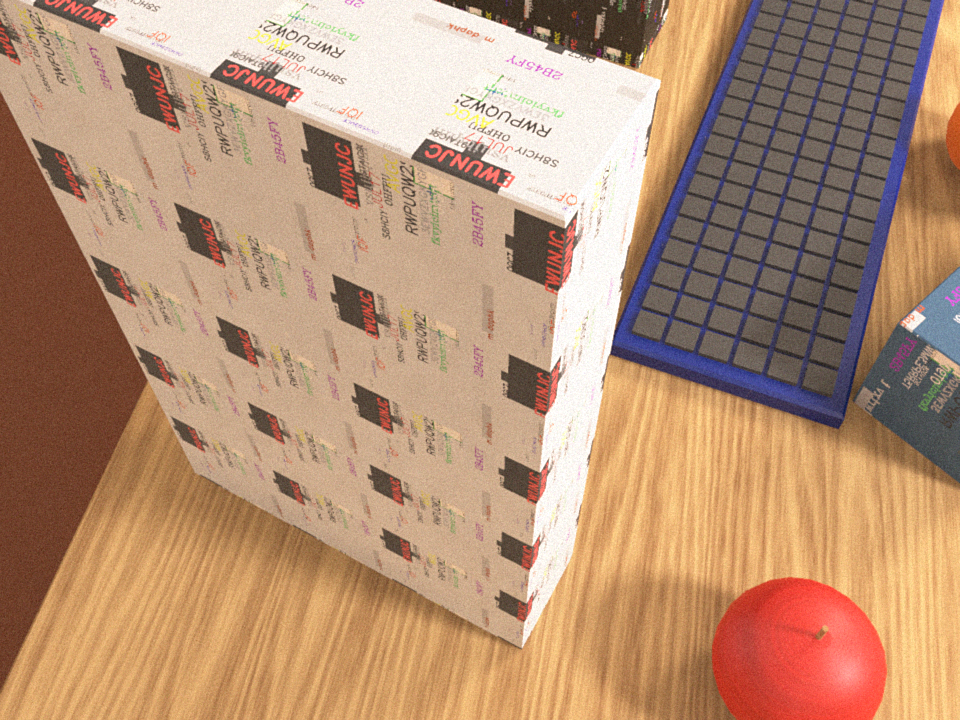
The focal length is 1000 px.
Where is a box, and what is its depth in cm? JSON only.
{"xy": [355, 260], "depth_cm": 28.1}
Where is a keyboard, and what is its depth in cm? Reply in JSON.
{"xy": [785, 206], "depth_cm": 60.5}
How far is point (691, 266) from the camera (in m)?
0.583
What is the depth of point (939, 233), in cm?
61.5
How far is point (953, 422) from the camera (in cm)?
49.7
